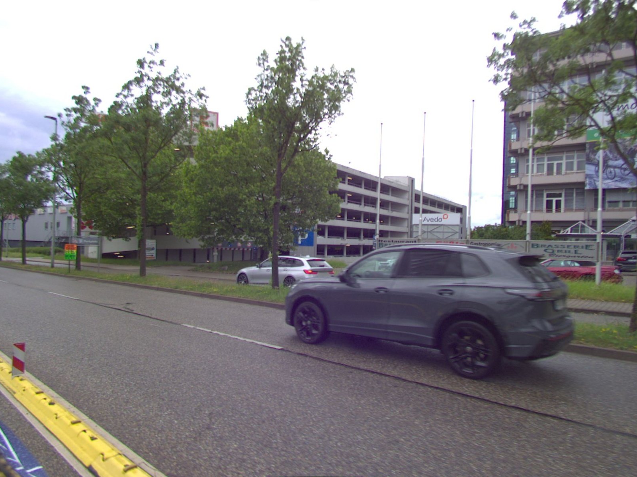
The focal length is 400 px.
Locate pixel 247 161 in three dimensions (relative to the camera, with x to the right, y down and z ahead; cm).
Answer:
(-481, -501, 2655)

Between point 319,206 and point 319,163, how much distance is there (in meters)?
3.34

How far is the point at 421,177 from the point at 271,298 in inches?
394

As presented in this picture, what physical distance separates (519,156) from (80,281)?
48.3m

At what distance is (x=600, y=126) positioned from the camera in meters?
7.15

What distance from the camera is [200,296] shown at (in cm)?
1341

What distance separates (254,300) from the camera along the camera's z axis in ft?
39.0

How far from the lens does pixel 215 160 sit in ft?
88.4

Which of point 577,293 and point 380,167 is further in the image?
point 380,167

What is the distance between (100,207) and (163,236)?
14519mm

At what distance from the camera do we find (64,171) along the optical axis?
26084mm

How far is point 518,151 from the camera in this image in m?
47.8

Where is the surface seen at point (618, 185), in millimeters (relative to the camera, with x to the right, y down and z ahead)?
(31783, -5526, 42207)

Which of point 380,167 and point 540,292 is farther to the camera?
point 380,167

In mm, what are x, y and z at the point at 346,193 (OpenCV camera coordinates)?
(4668, -7328, 66690)

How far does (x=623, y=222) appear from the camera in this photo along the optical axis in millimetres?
42856

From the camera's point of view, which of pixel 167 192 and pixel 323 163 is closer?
pixel 323 163

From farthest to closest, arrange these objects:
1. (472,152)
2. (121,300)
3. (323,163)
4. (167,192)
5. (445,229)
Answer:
(445,229), (167,192), (323,163), (472,152), (121,300)

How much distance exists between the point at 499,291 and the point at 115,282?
17.9 m

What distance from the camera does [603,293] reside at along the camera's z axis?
4064 mm

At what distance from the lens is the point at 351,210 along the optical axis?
66400 millimetres

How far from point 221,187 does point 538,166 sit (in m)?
39.0

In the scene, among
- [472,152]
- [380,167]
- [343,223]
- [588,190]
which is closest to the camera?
[472,152]
